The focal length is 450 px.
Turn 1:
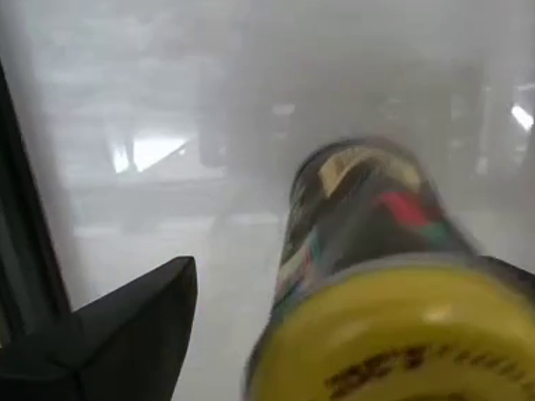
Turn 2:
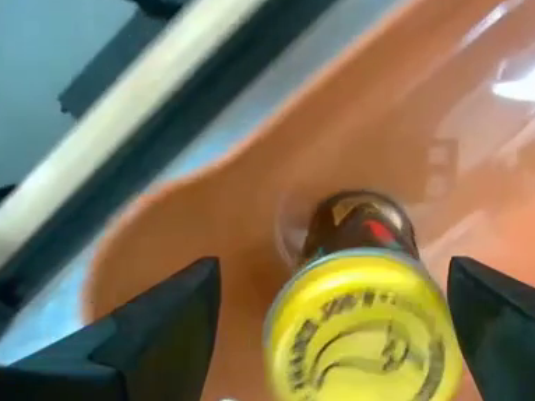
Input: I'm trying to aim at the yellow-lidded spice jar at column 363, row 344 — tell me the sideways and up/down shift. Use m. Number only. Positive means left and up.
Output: [-0.005, -0.009]
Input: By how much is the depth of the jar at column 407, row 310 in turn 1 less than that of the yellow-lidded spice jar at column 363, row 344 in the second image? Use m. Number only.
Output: 0.049
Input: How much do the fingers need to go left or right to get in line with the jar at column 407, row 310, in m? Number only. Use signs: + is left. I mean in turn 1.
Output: -0.003
